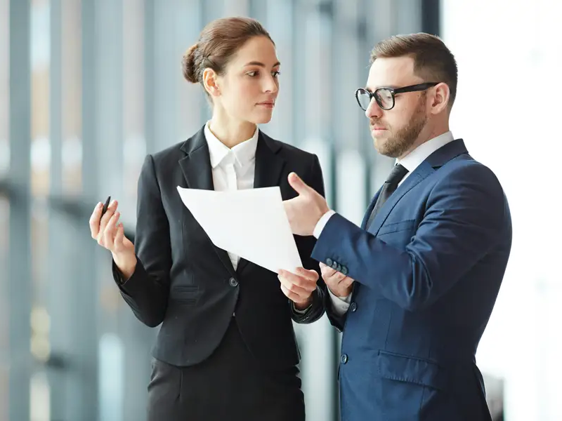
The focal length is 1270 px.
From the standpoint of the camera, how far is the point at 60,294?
5.40 metres

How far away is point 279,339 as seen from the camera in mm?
3557

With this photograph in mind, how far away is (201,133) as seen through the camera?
3.81 m

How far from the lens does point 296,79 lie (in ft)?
20.7

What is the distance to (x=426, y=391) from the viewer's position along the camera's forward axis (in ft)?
9.32

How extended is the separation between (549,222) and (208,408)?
3.14 meters

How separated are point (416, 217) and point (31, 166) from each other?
271 cm

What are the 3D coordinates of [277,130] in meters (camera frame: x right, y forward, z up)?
(-0.02, 6.26, 0.39)

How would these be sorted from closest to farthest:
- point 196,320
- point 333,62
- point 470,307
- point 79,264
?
point 470,307 < point 196,320 < point 79,264 < point 333,62

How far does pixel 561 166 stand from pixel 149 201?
296cm

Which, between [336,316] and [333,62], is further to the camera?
[333,62]

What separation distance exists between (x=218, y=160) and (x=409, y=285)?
1.17 m

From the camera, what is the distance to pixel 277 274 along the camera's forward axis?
3521 millimetres

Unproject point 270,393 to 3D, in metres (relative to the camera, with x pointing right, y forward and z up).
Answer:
(-0.03, 3.51, -0.51)

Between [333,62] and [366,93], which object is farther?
[333,62]

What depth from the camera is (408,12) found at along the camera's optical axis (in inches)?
274

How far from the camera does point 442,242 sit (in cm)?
270

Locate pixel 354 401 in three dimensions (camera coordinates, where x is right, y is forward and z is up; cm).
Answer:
(18, 308, -47)

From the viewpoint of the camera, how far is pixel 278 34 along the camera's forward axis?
6234 mm

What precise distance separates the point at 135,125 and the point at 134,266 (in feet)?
7.46

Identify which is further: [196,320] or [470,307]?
[196,320]

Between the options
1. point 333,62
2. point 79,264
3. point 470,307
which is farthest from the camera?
point 333,62

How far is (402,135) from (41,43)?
8.31 ft
